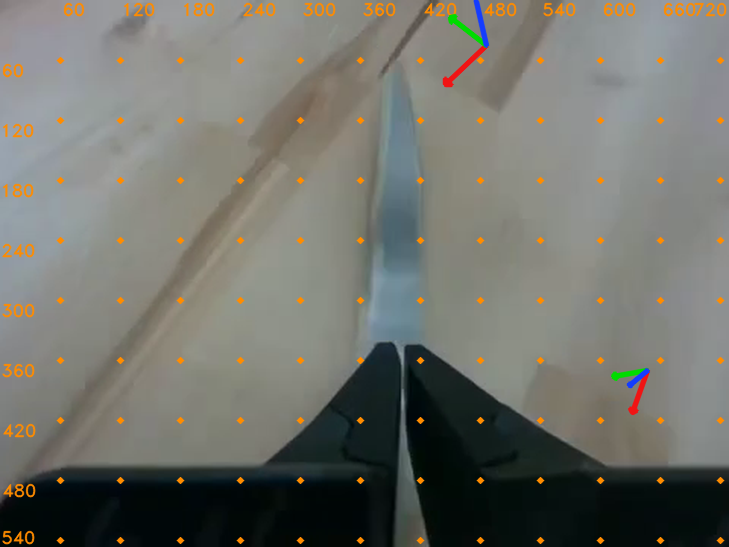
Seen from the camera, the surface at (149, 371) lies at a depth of 12.4 cm.
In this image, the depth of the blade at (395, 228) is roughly 15.2 cm.
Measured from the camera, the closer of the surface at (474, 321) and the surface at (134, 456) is the surface at (134, 456).
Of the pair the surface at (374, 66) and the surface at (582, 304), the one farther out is the surface at (374, 66).
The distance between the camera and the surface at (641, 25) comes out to 21.4 cm.
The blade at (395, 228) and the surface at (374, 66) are 6.8 cm apart.
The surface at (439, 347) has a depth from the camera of 13.9 cm.
